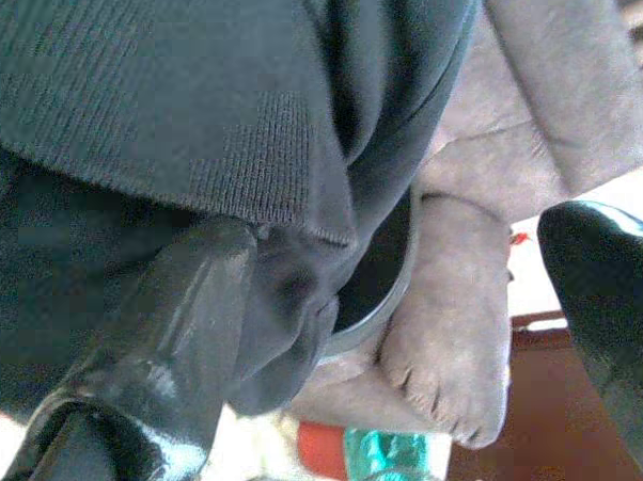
**Question:** depth from camera for point (312, 169)
(A) 3.9 in
(B) 5.8 in
(C) 2.6 in
(D) 8.8 in
**Answer:** (A)

**Question:** Please tell me the depth of point (68, 210) as seen from the camera.
(A) 6.5 in
(B) 3.3 in
**Answer:** (B)

**Question:** Estimate the camera's range to point (302, 429).
(A) 40.0 in
(B) 20.7 in
**Answer:** (A)

**Question:** Depth order question: does point (627, 400) come after point (460, 422) going away from the camera?
(A) No
(B) Yes
**Answer:** (A)

